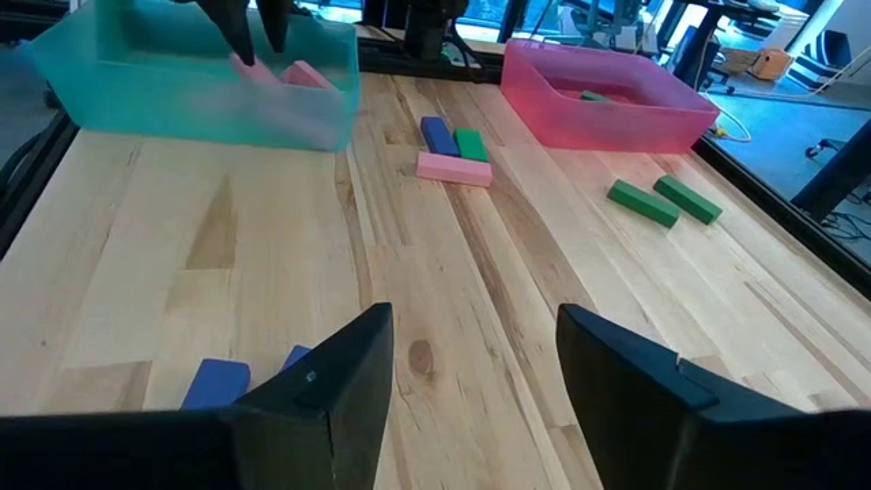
Relative to the gripper, is the green block at [651, 206] positioned on the left or the right in this image? Answer: Right
For the pink block at [440, 168] to reach the location of the green block at [651, 206], what distances along the camera's left/right, up/down and forward/back are needed? Answer: Right by 8.7 inches; down by 1.4 inches; forward by 1.2 inches
